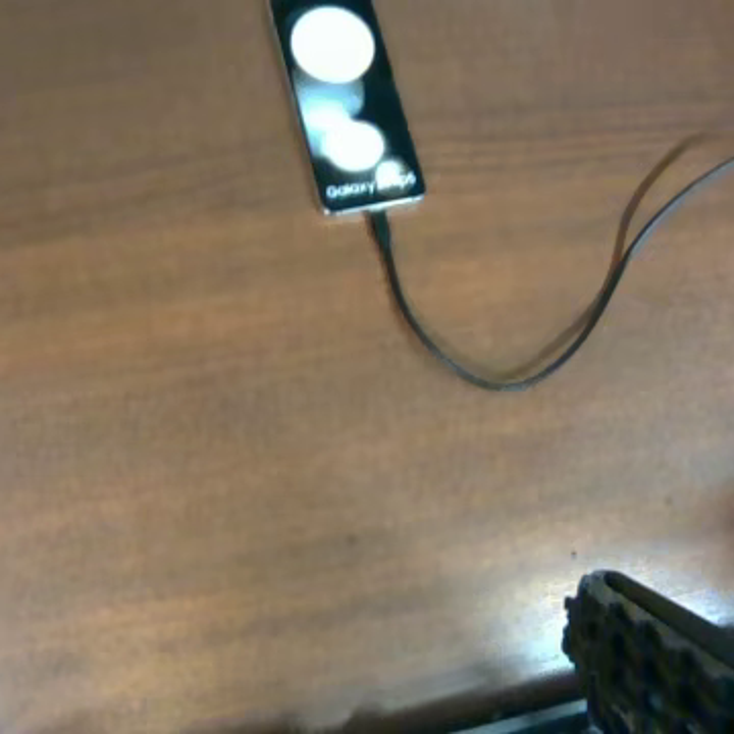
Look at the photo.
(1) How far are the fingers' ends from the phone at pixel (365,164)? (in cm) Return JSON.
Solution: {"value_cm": 38}
